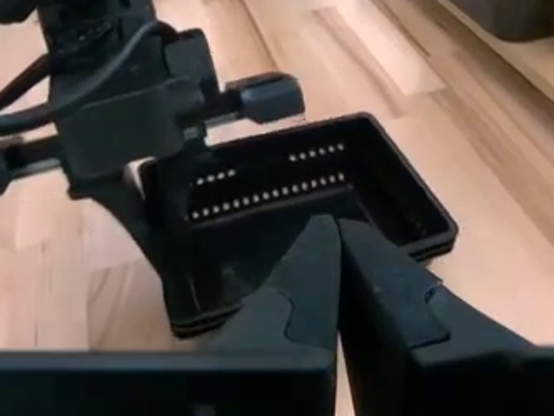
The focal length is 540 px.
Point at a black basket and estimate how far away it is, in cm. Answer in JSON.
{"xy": [282, 176], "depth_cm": 38.6}
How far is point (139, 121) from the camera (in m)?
0.233
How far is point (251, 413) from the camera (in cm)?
3.6
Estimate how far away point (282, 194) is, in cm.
39.0
